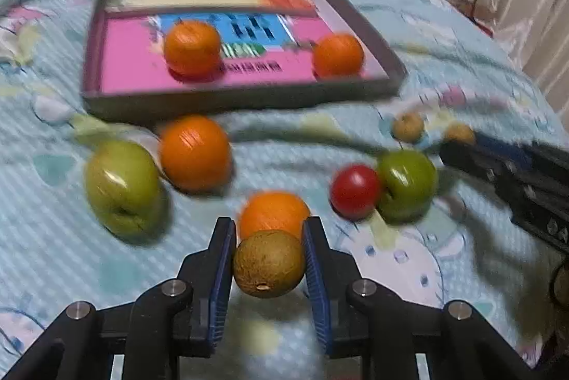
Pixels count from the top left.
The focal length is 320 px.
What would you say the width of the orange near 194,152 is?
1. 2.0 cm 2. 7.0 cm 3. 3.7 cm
3
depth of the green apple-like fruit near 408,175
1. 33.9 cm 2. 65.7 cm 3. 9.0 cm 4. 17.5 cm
4
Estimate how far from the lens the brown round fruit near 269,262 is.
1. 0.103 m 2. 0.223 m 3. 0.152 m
1
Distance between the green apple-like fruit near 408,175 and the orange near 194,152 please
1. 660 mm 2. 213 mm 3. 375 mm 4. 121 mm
4
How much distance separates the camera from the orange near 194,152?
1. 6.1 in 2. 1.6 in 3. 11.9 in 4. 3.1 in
1
